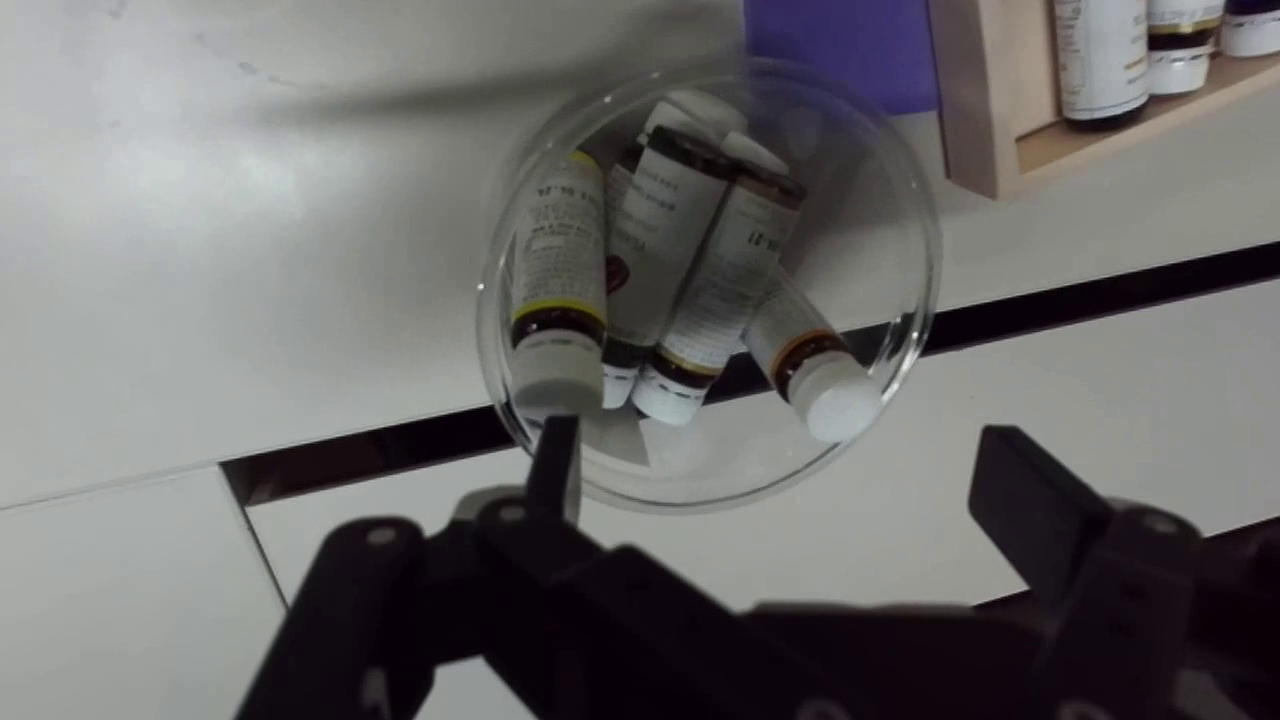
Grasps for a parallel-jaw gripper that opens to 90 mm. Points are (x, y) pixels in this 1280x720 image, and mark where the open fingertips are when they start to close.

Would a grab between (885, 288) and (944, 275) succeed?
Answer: Yes

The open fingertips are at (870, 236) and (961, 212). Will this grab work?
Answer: No

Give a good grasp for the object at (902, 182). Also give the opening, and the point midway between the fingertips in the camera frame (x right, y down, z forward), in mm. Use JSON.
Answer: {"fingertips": [[864, 252], [975, 231]], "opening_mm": 45, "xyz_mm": [101, -45, 268]}

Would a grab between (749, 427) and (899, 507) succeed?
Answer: No

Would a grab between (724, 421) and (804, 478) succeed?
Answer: Yes

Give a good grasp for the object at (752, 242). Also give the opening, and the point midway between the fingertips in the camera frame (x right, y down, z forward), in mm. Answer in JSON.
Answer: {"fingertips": [[717, 387], [869, 353]], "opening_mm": 48, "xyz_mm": [45, 2, 217]}

